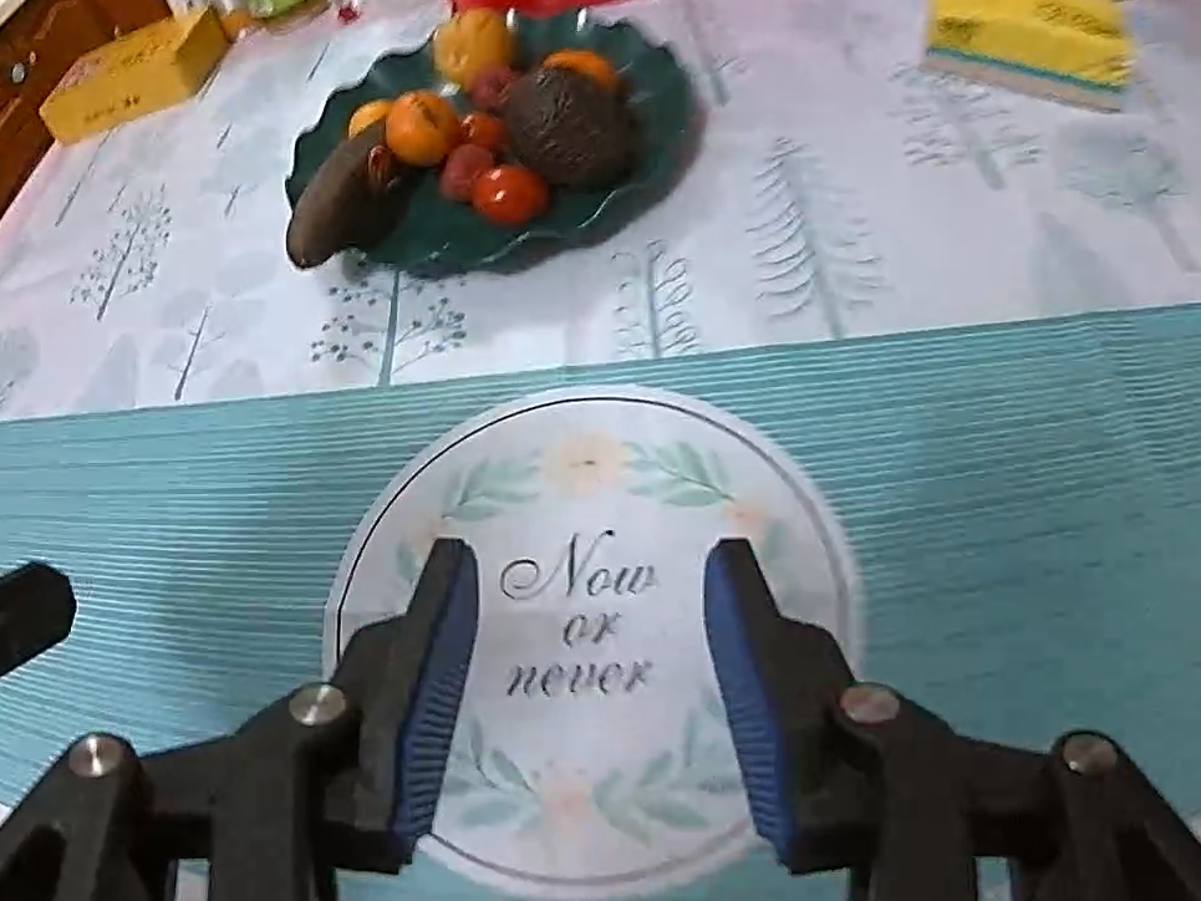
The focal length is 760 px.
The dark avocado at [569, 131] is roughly 0.07 metres across.
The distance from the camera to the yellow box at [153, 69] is 0.55 metres.
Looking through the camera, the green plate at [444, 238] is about 0.39 metres away.
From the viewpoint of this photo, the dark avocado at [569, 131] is 0.36 metres away.
